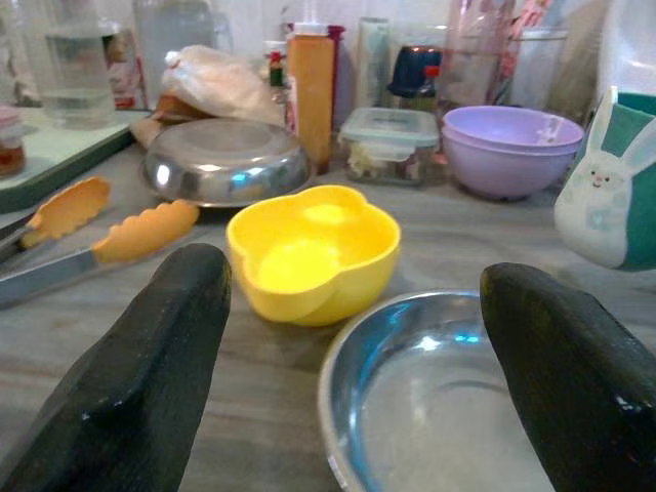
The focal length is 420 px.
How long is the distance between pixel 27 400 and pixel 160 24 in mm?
679

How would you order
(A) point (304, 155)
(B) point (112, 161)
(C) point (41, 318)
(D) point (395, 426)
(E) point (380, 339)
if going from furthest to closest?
(B) point (112, 161), (A) point (304, 155), (C) point (41, 318), (E) point (380, 339), (D) point (395, 426)

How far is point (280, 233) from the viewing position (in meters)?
0.30

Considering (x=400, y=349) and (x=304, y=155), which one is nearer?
(x=400, y=349)

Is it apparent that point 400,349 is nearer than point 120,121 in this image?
Yes

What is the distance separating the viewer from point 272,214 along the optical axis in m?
0.30

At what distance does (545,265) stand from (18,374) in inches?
14.78

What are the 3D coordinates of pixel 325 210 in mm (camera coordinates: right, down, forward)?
(-4, -26, 321)

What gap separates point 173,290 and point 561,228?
269 mm

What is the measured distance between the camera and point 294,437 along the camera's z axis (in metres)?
0.20

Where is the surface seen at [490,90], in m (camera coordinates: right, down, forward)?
(0.212, -0.205, 0.544)

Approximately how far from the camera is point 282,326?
0.27 m

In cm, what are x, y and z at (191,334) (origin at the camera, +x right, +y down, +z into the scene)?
(-2.5, 1.6, 7.3)

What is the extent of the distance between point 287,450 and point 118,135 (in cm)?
53.4

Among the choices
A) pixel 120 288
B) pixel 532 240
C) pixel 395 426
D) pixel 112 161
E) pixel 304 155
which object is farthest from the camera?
pixel 112 161

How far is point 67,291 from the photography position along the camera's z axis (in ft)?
0.95

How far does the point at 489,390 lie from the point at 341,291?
97 mm

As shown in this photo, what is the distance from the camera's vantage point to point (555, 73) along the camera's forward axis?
602 millimetres

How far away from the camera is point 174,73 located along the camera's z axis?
18.29 inches

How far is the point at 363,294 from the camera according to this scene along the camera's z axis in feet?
0.79

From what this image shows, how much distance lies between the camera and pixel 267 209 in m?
0.30

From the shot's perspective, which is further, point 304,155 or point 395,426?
point 304,155

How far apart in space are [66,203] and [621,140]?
1.362 feet
